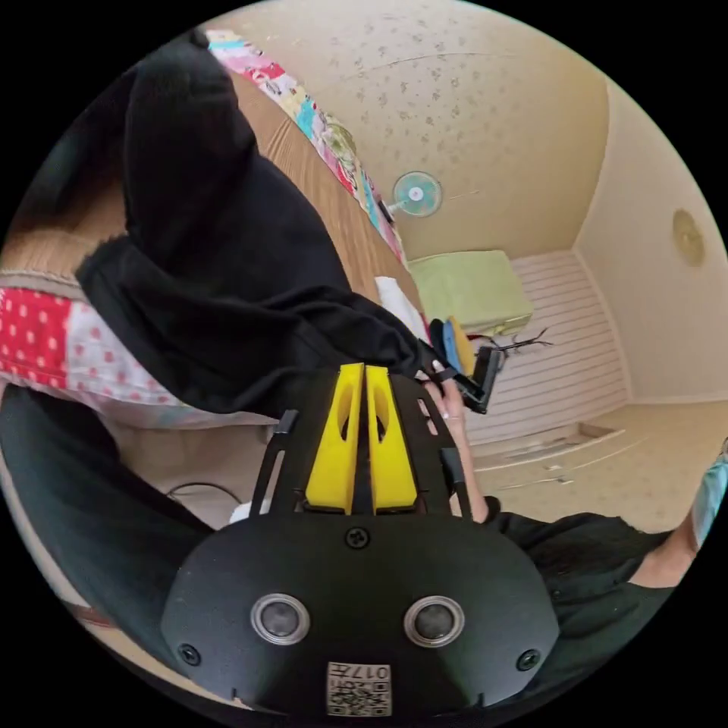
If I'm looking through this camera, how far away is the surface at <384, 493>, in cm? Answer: Looks like 6.4 cm.
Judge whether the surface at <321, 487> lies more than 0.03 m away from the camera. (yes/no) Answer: yes
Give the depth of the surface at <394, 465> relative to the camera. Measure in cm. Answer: 7.2 cm or so.
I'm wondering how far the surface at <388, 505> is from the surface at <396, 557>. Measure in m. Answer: Roughly 0.020 m in a straight line.
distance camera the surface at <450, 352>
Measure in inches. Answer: The camera is 34.2 in from the surface at <450, 352>.
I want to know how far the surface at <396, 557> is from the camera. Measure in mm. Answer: I'd say 41 mm.
